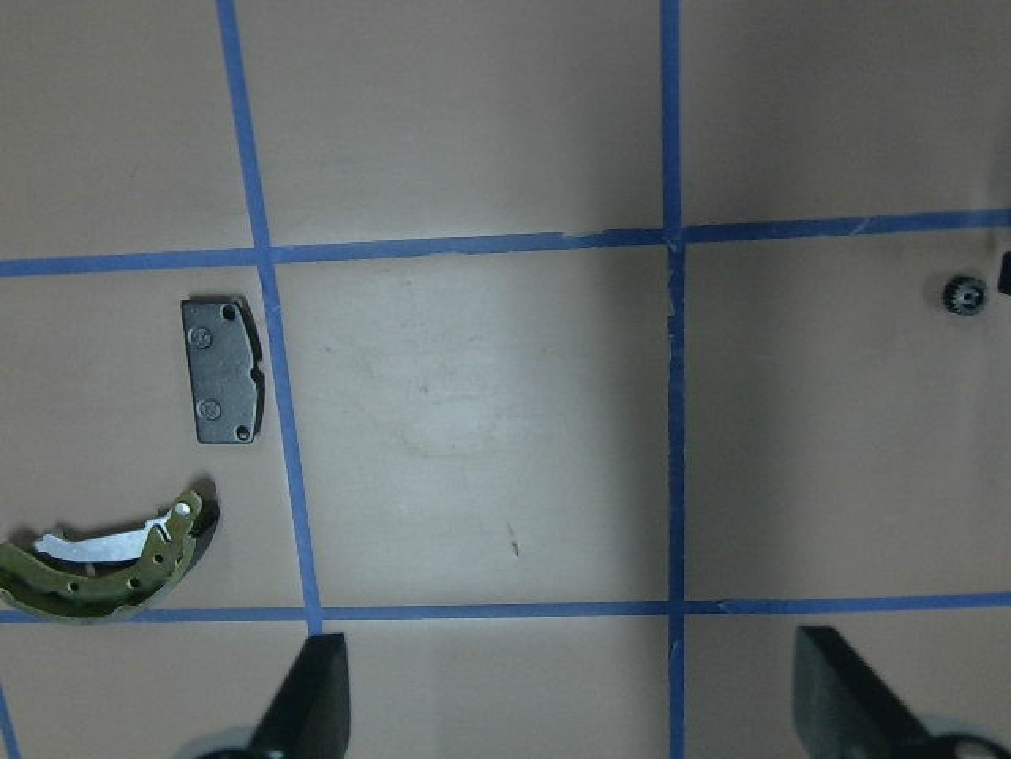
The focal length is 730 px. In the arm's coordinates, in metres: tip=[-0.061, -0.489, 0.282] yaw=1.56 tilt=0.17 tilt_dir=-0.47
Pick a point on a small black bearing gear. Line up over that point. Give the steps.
Small black bearing gear: at (967, 291)
Going straight down, the gripper lands at: (566, 356)
Offset right in the image ≈ 0.227 m
Offset up in the image ≈ 0.040 m
Image right, in the arm's axes = (cos(yaw), sin(yaw)) = (cos(1.56), sin(1.56)) = (0.011, 1.000)
Image up, in the arm's axes = (-sin(yaw), cos(yaw)) = (-1.000, 0.011)
Move = offset right × image right + offset up × image up = 0.227 × (0.011, 1.000) + 0.040 × (-1.000, 0.011) = (-0.038, 0.227) m
Goal = tip + move = (-0.061, -0.489) + (-0.038, 0.227) = (-0.099, -0.262) m
Distance to move = √((-0.038)² + 0.227²) = 0.230 m
Lined up before moving (within 0.02 m)? 0.230 ≥ 0.02, so no
